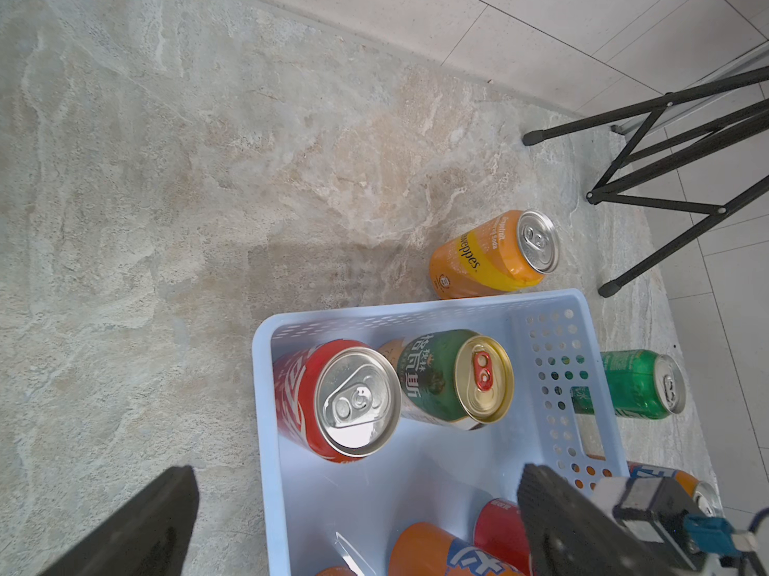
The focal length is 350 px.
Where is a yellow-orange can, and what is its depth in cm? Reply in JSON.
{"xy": [497, 260], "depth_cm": 29.2}
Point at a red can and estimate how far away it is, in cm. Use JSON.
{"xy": [338, 390], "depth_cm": 18.4}
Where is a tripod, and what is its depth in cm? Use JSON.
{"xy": [768, 112], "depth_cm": 38.7}
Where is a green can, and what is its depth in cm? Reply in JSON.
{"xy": [452, 366], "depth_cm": 22.4}
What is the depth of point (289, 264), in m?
0.30
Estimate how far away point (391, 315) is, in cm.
26.1
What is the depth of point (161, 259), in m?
0.26
